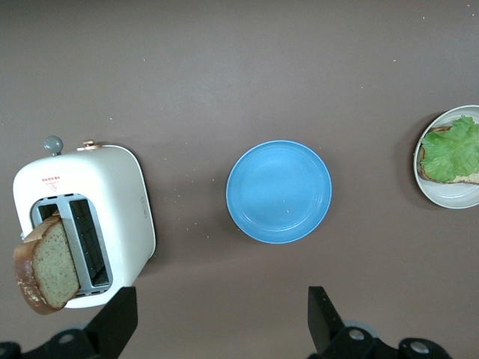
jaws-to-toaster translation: 18.7 cm left, 4.1 cm up and 22.4 cm forward
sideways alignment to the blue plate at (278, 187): 8.0 cm right
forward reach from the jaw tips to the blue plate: 39.4 cm
